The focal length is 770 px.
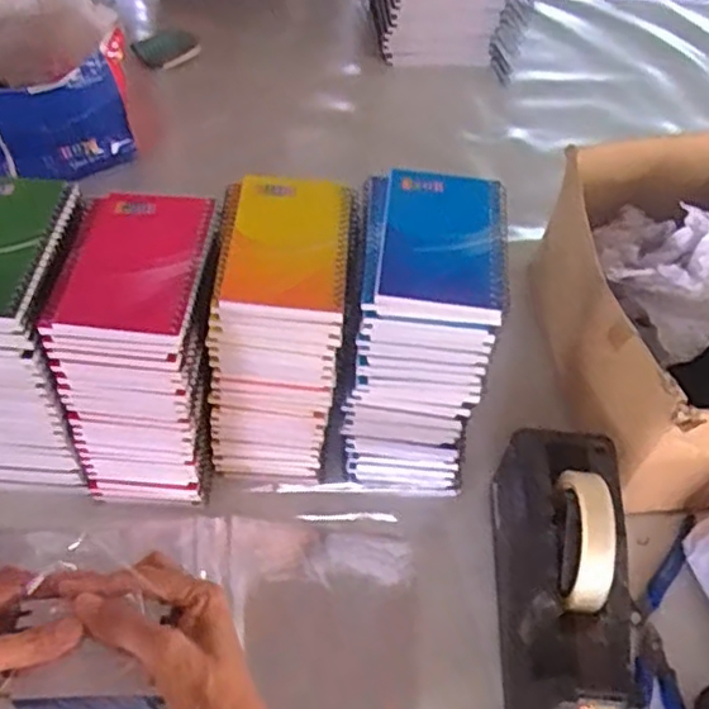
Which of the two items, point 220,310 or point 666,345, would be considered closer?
point 220,310

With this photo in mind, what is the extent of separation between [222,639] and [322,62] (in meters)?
0.790

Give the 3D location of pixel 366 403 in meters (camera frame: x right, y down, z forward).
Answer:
(0.008, 0.036, 0.568)

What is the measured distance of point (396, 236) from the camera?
1.712ft

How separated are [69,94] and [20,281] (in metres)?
0.349

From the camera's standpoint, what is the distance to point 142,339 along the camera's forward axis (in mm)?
472

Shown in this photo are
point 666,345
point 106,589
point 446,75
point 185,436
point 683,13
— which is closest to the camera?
point 106,589

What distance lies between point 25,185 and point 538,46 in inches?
27.63

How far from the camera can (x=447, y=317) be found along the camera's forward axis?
49.7 cm

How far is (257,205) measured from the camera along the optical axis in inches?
21.61

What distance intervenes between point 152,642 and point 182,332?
0.588 ft

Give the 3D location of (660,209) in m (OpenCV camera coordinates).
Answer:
(0.288, -0.137, 0.736)

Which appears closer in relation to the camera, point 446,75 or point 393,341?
point 393,341

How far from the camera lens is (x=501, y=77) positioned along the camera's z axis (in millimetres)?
979

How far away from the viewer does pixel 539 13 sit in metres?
0.941

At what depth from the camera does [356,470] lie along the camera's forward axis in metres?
0.633

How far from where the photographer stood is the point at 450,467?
618 mm

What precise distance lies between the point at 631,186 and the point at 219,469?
0.453m

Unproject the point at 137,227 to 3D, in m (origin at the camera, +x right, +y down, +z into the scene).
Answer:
(-0.150, -0.088, 0.519)

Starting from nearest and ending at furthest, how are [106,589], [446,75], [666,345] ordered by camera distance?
[106,589] < [666,345] < [446,75]

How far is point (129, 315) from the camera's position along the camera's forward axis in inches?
18.37

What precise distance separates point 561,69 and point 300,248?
2.052ft

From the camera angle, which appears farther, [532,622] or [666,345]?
[666,345]
